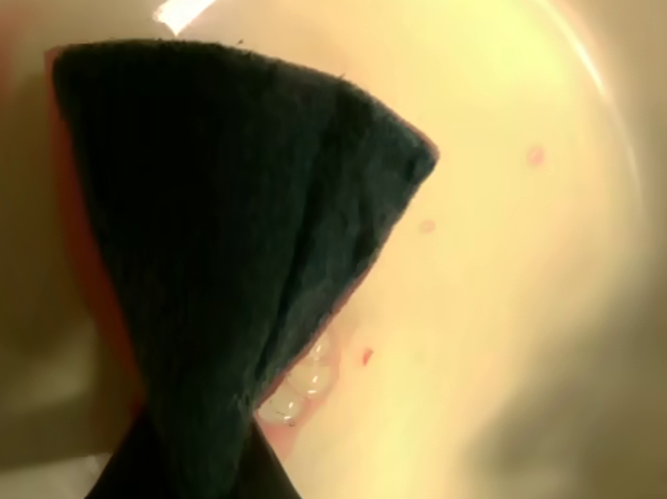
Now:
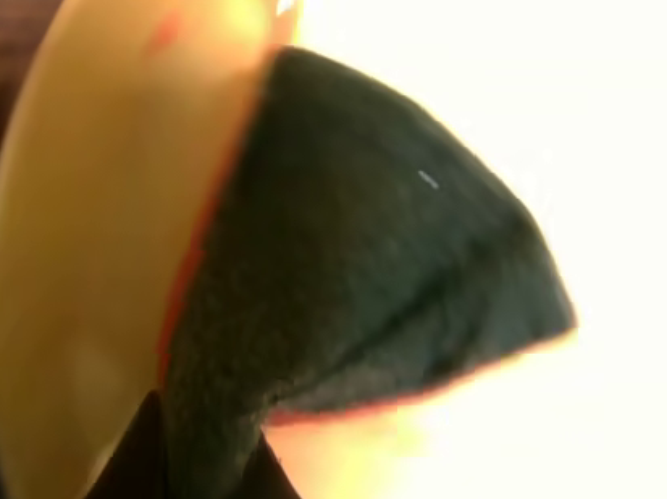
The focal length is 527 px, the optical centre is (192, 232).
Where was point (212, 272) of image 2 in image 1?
moved
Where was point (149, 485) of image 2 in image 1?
on the gripper
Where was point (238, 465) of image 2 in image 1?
on the gripper
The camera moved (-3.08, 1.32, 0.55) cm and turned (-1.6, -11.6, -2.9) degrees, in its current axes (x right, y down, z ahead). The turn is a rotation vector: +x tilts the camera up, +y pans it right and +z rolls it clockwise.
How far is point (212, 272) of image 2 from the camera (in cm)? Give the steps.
Match in image 1: it moved, so can't triangulate
Estimated depth ≈ 9.5 cm
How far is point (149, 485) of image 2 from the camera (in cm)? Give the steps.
Match in image 1: it moves with the camera, so can't triangulate
Estimated depth ≈ 6.2 cm
